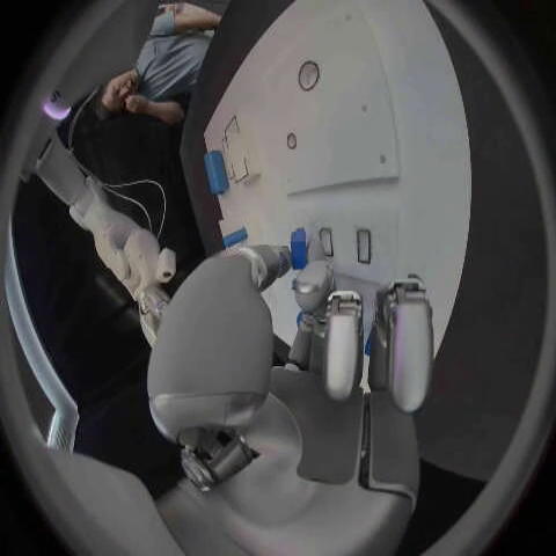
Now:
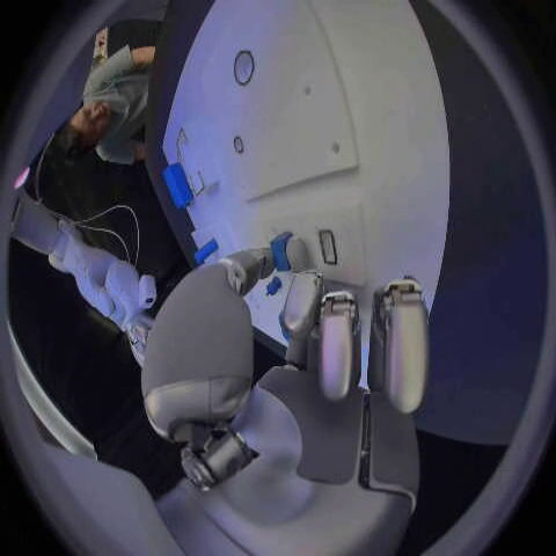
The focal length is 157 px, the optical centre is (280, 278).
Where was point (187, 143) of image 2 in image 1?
[235, 131]
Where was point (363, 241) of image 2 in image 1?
[395, 244]
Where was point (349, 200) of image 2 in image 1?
[387, 206]
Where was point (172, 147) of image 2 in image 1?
[217, 134]
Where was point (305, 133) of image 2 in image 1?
[357, 142]
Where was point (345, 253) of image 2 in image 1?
[379, 253]
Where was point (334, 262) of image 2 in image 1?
[367, 261]
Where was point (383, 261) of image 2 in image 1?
[411, 266]
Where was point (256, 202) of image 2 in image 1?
[298, 197]
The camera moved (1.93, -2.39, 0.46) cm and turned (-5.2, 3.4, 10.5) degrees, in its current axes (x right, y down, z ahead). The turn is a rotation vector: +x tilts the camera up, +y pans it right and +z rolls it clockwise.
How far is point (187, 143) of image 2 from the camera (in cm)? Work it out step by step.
In image 1: (235, 131)
Lens distortion: too large to triangulate
Estimated depth ~ 16.0 cm
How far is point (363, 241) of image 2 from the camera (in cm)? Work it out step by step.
In image 1: (395, 244)
Lens distortion: too large to triangulate
Estimated depth ~ 9.5 cm
